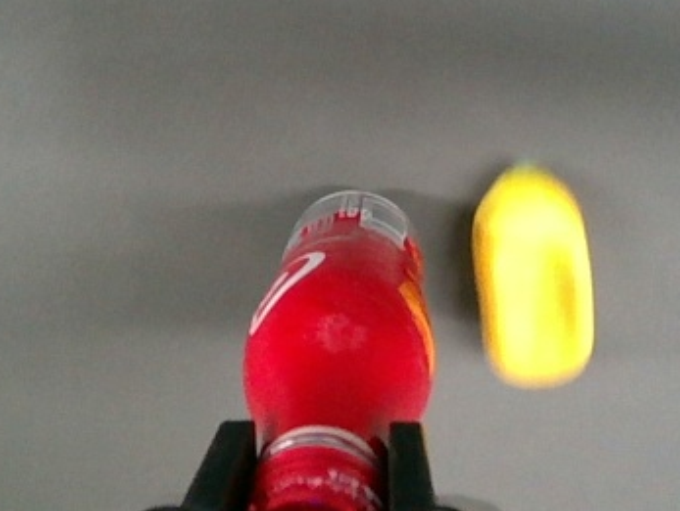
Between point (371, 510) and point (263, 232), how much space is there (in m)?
0.203

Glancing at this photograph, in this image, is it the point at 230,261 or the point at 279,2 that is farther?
the point at 230,261

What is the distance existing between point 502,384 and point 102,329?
0.180 m

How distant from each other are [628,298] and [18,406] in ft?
0.920

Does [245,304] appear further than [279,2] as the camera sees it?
Yes

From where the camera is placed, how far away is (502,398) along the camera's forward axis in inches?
13.46

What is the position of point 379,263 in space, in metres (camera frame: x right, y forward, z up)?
(0.011, 0.213, -0.002)

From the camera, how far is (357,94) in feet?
0.993

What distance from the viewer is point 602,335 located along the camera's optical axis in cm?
33.0

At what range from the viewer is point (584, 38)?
0.951 feet

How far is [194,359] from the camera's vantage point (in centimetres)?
34.5

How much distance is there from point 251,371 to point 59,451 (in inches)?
8.71

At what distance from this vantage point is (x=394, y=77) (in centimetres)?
29.9

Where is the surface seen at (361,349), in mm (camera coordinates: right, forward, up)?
(5, 176, -22)

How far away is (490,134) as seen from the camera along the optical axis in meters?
0.304

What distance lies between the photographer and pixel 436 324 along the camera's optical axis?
0.332 m

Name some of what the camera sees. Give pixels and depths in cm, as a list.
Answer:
- coke bottle (334, 345): 17.6 cm
- yellow lemon (535, 278): 27.8 cm

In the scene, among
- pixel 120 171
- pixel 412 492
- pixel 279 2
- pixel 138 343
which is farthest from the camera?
pixel 138 343
